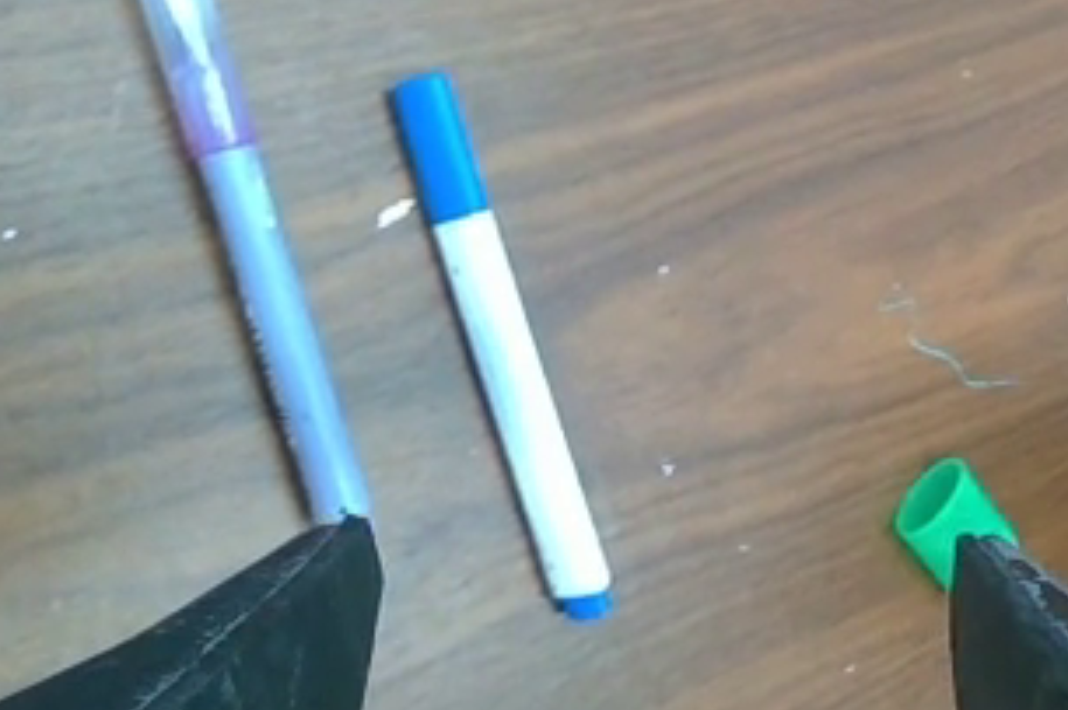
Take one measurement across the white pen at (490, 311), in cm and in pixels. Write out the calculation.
Physical size ≈ 12.1 cm
Edges: (414, 77), (590, 616)
Size in pixels = √((590 - 414)² + (616 - 77)²) = 567 px
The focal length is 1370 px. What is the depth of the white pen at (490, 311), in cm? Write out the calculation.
Distance = focal length · physical size / size in pixels = 1370 · 12.1 / 567 = 29.2 cm
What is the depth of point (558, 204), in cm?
30.8
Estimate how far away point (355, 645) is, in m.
0.138
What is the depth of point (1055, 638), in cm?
10.8
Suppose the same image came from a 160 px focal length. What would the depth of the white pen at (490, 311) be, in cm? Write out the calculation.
Distance = focal length · physical size / size in pixels = 160 · 12.1 / 567 = 3.4 cm
